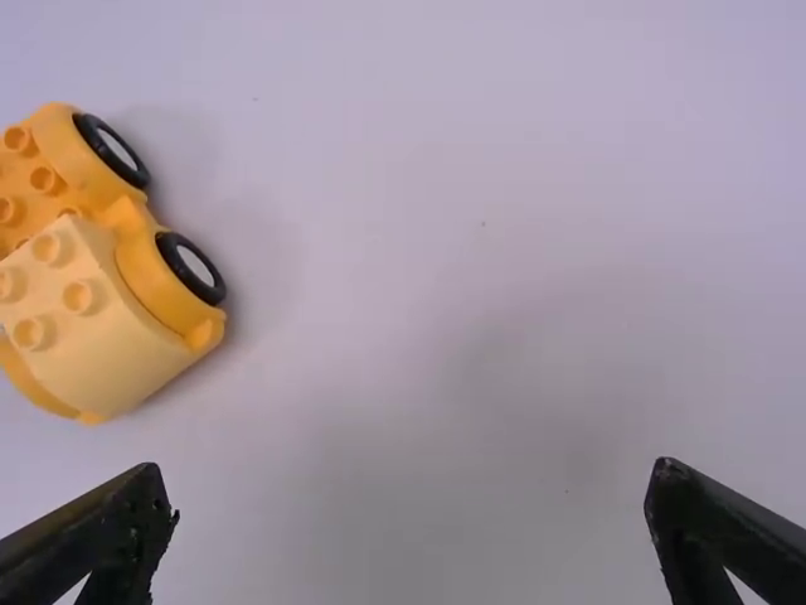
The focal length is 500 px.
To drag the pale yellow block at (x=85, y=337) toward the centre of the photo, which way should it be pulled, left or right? Right
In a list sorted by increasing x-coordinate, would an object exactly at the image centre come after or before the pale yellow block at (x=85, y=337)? After
